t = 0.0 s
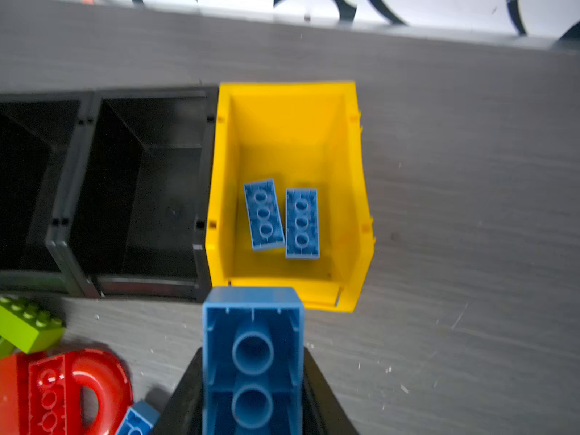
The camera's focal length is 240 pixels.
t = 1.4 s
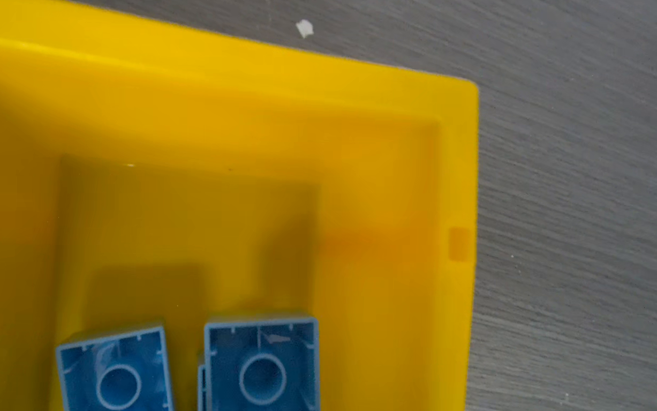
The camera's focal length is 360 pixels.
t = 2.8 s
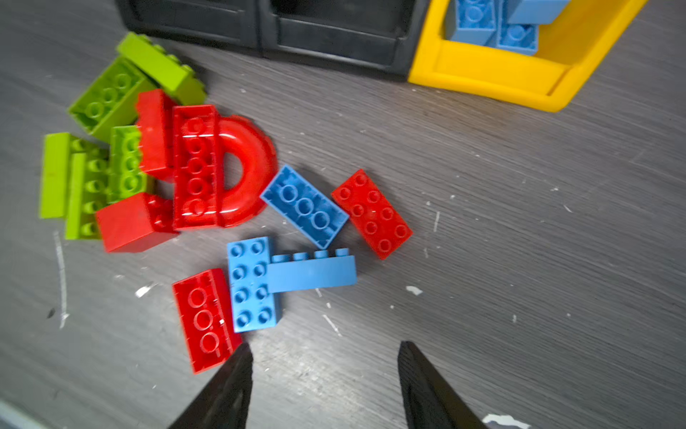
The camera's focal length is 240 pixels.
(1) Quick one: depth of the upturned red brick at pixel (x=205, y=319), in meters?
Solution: 0.184
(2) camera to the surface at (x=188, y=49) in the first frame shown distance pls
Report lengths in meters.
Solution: 0.328
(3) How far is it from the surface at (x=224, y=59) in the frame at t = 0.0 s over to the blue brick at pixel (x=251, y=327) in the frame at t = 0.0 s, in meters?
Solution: 0.351
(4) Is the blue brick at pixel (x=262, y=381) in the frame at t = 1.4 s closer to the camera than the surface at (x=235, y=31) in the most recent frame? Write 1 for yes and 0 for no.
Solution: 1
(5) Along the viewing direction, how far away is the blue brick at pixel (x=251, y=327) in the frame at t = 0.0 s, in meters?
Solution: 0.077
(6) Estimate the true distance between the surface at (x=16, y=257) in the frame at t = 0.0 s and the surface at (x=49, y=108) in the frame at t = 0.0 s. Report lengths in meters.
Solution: 0.149
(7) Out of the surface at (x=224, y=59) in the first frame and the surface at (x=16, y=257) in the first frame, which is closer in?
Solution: surface at (x=16, y=257) in the first frame
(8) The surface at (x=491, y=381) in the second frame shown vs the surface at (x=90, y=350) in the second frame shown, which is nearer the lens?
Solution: surface at (x=90, y=350) in the second frame shown
